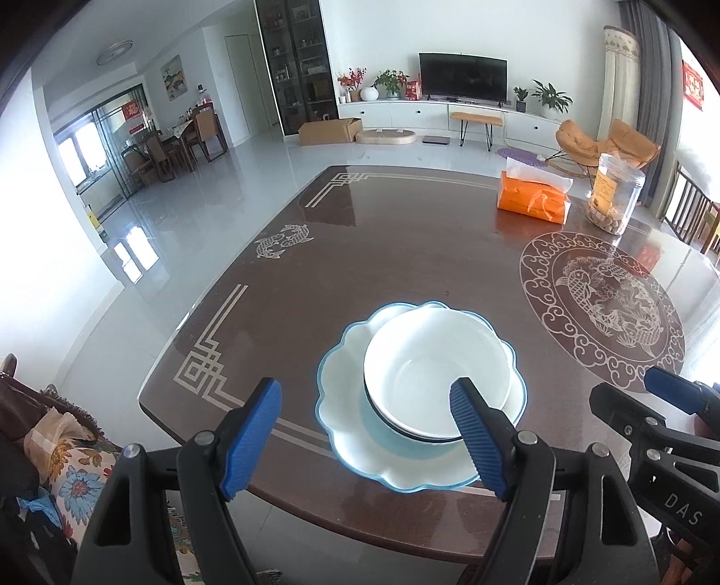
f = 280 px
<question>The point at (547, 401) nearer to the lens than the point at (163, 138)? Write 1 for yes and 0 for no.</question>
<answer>1</answer>
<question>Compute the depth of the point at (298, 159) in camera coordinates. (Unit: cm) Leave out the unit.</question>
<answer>241</answer>
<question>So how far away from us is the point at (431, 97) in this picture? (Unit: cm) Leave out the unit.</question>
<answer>214</answer>
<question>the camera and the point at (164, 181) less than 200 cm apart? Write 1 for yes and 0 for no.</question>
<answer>0</answer>
